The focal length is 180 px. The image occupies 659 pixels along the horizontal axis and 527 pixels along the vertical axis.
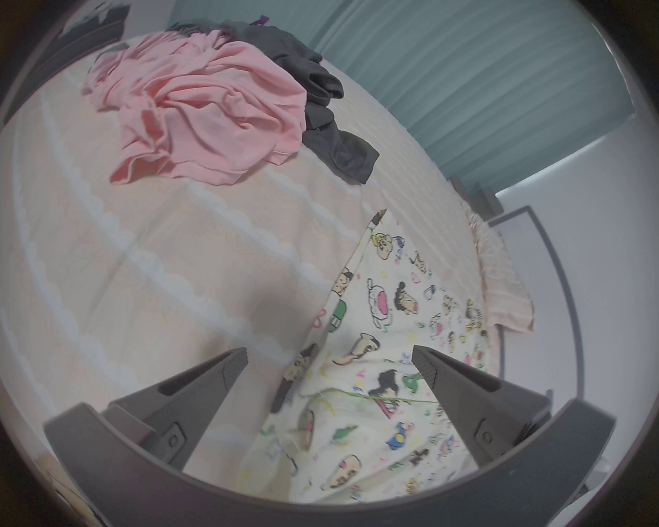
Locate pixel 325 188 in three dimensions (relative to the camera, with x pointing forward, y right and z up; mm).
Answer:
(225, -5, 100)

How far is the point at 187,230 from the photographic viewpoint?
0.118 m

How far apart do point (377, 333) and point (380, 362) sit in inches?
1.30

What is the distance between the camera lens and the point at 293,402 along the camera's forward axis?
4.69 inches

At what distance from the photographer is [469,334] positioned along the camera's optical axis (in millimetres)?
358

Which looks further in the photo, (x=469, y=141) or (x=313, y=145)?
(x=469, y=141)

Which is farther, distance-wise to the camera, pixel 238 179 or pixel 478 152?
pixel 478 152

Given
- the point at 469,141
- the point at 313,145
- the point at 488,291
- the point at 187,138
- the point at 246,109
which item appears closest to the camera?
the point at 187,138

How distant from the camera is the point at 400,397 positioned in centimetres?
17.8

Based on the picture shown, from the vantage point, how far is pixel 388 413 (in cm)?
16.2

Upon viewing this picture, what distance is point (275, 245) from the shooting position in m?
0.159

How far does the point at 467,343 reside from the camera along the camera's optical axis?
343 millimetres

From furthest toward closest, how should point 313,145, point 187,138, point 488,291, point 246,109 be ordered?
point 488,291 > point 313,145 > point 246,109 > point 187,138

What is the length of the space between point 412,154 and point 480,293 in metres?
0.619

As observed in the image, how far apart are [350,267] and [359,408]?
14.9 cm

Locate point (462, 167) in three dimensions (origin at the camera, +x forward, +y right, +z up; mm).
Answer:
(1122, 1081, 781)

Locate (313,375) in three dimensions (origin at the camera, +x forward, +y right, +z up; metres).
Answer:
(0.136, -0.013, -0.095)

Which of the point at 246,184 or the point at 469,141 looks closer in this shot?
the point at 246,184

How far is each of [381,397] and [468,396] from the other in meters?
0.155

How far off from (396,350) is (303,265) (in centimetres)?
14.8

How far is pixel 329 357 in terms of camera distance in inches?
5.86

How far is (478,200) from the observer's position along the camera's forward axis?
1185 mm

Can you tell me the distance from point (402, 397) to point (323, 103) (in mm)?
451
